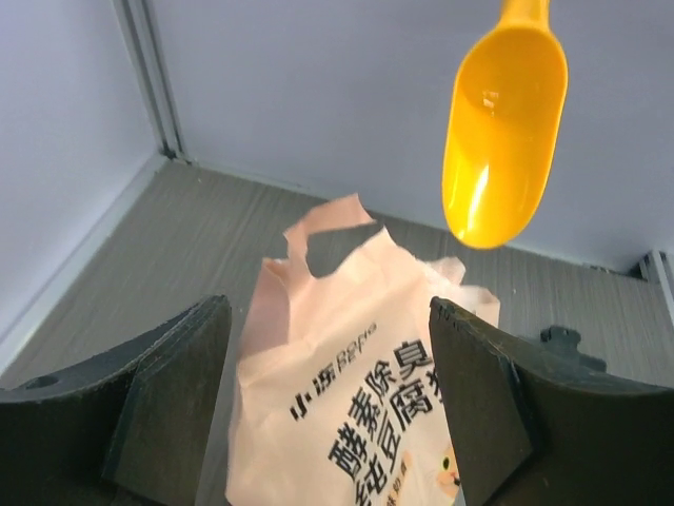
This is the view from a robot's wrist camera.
Q1. If this picture were projected onto a translucent screen, which side would the yellow scoop at (511, 78) be on for someone watching from behind it: right or left? Return JSON.
A1. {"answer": "left"}

Q2. In a horizontally flipped, selfie-style version of this photo, is the yellow scoop at (511, 78) on the left or right? Return JSON.
A2. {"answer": "left"}

